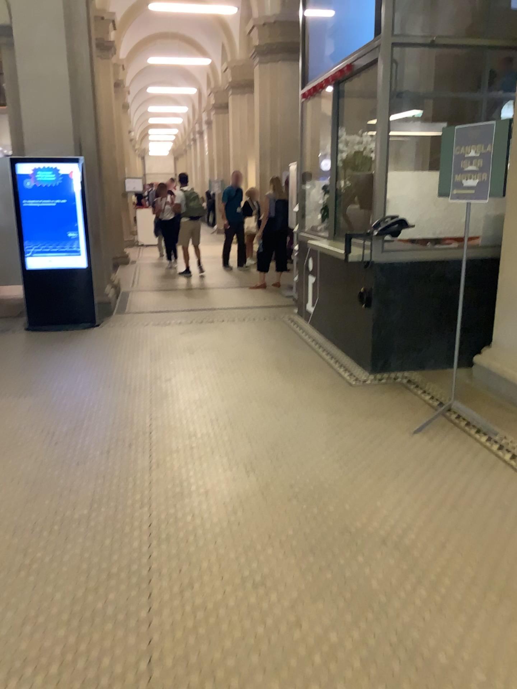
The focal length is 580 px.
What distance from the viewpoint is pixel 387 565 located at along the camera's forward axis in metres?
2.30

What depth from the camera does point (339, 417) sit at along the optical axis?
3785 mm

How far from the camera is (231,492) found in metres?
2.85

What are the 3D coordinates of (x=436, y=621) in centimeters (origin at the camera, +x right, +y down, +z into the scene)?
(62, 99, 200)

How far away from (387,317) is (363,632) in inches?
119

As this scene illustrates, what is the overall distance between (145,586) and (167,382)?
2.35 metres

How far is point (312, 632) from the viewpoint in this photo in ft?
6.40

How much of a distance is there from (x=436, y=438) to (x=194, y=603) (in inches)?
75.2

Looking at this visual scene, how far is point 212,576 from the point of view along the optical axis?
2.24m

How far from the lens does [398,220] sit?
4469 millimetres

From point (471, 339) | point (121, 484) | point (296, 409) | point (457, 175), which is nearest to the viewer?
point (121, 484)

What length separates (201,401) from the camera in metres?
4.07

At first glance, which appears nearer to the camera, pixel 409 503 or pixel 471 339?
pixel 409 503

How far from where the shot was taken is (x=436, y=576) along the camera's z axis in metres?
2.23

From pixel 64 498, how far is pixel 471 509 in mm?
1938

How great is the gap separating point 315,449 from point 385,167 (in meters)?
2.31

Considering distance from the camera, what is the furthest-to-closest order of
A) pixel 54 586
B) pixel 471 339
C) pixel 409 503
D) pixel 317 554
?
pixel 471 339, pixel 409 503, pixel 317 554, pixel 54 586

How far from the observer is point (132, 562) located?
7.60 feet

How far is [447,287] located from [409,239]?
51 centimetres

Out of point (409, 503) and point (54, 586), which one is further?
point (409, 503)

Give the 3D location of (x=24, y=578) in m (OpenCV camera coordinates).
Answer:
(-0.90, 0.93, 2.22)

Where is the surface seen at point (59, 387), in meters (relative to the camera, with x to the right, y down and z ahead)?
(-1.50, 0.38, 4.35)

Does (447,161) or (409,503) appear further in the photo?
(447,161)
